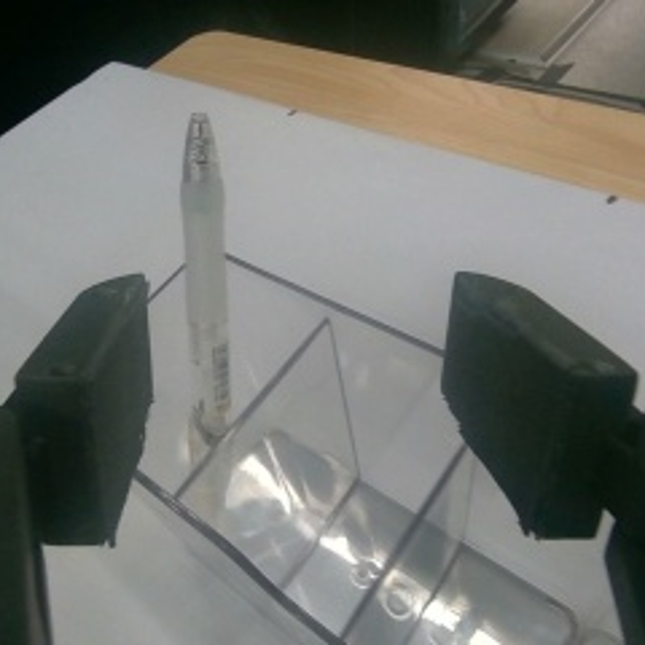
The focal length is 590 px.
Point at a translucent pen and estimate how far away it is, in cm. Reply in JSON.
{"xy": [200, 194], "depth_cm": 14.7}
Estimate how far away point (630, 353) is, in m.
0.230
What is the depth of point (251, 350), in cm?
17.0
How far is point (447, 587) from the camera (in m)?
0.190
